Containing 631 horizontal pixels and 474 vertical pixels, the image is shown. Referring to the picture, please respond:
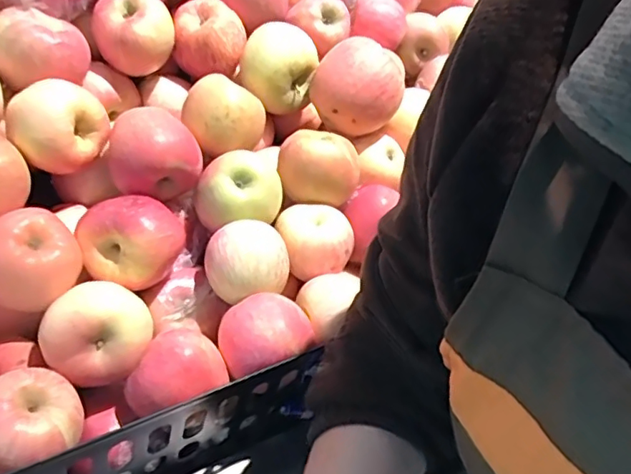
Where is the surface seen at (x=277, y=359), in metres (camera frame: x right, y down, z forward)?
(-0.028, 0.090, 0.418)

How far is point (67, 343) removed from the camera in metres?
0.382

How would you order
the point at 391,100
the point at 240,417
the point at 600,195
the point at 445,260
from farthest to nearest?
the point at 391,100 > the point at 240,417 > the point at 445,260 > the point at 600,195

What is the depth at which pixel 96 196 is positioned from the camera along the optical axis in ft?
1.690

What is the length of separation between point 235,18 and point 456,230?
0.424 m

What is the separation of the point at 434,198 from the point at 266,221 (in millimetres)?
261

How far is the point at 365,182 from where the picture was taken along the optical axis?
56.7cm

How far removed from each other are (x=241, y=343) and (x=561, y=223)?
10.28 inches

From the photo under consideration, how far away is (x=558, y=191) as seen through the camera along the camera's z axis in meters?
0.231

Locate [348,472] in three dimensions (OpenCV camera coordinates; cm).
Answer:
(1.9, 13.2, 31.7)

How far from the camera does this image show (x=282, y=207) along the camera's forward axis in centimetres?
52.9

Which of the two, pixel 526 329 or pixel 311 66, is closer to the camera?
pixel 526 329

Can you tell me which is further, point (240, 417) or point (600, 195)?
point (240, 417)

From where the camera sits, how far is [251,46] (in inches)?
22.72

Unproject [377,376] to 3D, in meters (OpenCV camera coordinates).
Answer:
(0.038, 0.086, 0.349)

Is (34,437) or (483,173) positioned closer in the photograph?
(483,173)

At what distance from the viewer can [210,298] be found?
19.02 inches

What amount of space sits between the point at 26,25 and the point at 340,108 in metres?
0.278

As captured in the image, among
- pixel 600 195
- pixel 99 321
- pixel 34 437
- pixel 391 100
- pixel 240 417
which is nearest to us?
pixel 600 195

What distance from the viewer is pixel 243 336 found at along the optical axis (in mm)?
425

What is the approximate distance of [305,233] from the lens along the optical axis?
0.504 metres

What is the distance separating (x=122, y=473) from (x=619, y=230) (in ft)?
1.185

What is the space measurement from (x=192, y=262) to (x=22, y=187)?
0.495 ft
